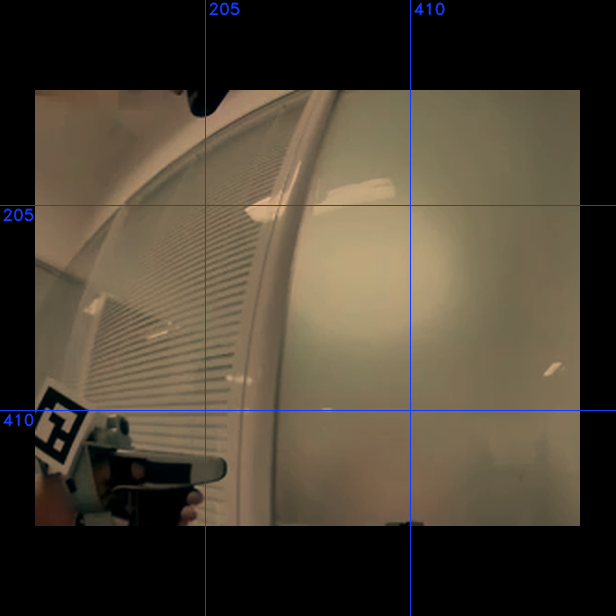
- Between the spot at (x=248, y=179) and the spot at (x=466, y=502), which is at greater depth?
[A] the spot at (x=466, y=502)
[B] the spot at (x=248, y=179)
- [B]
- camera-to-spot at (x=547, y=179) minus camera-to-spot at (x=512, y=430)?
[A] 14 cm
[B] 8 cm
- [A]
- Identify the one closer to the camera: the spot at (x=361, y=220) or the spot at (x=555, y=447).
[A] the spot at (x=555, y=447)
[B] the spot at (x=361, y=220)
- [A]
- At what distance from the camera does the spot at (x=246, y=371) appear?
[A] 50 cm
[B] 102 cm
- [A]
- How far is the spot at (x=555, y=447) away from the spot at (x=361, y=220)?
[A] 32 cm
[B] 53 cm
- [B]
